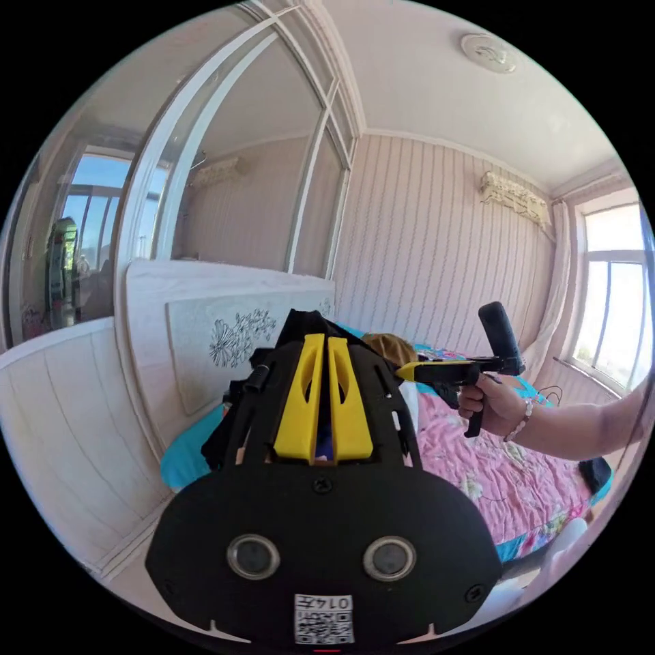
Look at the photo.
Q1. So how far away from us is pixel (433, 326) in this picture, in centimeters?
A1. roughly 220.6 cm

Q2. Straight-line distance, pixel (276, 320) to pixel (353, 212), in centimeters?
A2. roughly 188.0 cm

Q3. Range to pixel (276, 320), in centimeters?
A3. roughly 107.2 cm

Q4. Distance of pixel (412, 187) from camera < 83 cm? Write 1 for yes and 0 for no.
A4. 0

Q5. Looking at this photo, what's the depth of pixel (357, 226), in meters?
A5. roughly 2.152 m

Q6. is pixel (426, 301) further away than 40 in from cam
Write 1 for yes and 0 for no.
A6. 1

